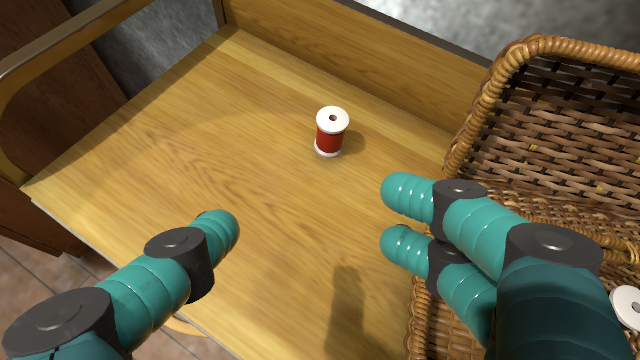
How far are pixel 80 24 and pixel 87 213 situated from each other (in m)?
0.149

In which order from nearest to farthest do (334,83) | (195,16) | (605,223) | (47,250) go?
(605,223), (334,83), (195,16), (47,250)

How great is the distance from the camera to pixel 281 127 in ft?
1.035

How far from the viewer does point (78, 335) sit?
67 mm

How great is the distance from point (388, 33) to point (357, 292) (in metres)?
0.218

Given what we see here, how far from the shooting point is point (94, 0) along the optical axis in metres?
0.573

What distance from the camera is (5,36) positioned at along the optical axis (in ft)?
1.907

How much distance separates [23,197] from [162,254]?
36.78 inches

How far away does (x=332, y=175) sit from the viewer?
0.962 ft

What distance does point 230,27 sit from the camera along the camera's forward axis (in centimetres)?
38.0

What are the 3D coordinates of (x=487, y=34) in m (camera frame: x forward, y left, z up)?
(0.257, -0.134, 0.117)

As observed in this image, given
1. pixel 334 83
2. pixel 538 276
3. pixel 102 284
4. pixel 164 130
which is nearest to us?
pixel 538 276

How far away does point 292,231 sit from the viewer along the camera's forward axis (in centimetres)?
26.6

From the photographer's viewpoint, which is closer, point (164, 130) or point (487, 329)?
point (487, 329)

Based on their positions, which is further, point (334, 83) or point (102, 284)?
point (334, 83)

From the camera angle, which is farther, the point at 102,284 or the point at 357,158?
the point at 357,158

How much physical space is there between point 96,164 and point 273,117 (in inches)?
6.43

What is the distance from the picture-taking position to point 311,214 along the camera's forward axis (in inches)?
10.78

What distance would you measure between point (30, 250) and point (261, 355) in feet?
3.899

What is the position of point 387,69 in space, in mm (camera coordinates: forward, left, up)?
(307, -65, 106)

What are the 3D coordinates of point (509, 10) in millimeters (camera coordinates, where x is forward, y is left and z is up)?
(237, -140, 125)

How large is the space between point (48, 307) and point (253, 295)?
17.5 centimetres

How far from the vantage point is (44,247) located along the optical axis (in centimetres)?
88.2
